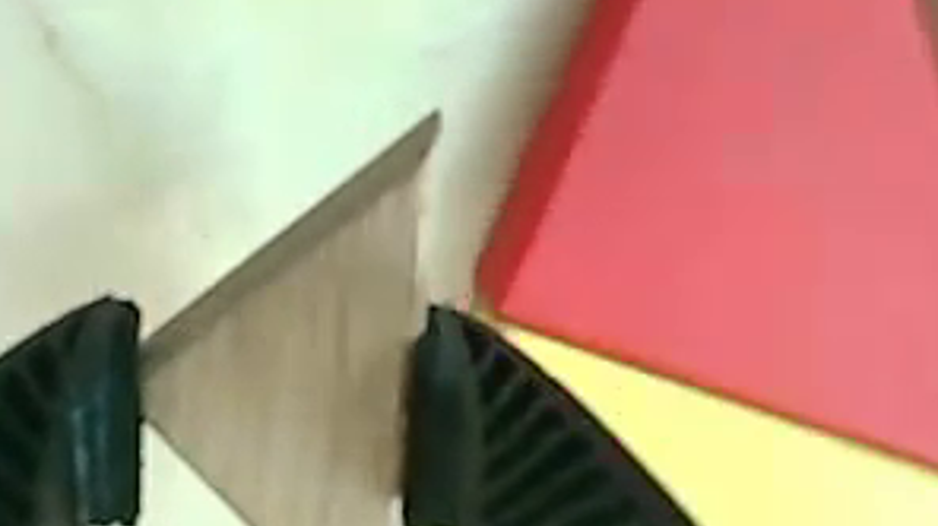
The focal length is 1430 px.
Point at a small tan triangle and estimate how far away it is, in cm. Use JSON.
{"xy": [277, 375], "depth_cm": 10.9}
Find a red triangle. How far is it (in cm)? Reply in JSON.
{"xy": [743, 210], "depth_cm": 13.5}
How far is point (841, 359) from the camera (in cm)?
14.0
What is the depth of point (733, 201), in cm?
13.5
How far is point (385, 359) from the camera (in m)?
0.108
